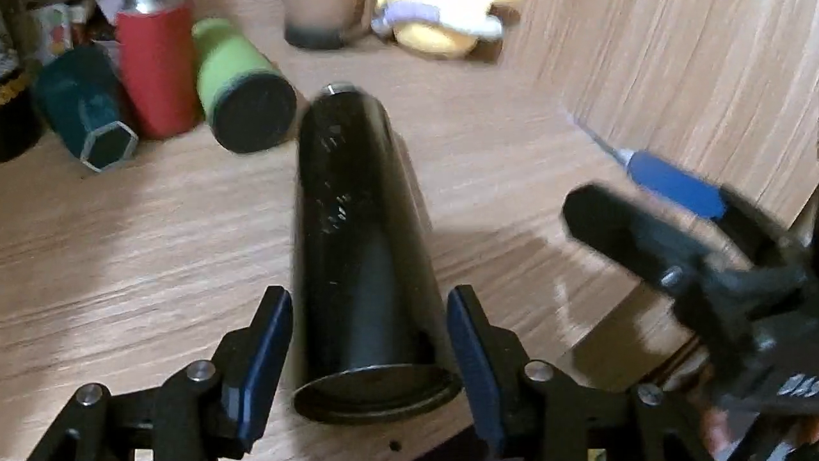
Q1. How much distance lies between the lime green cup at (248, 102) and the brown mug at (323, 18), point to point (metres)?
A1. 0.233

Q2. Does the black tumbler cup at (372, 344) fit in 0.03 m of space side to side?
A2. No

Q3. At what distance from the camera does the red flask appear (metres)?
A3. 0.224

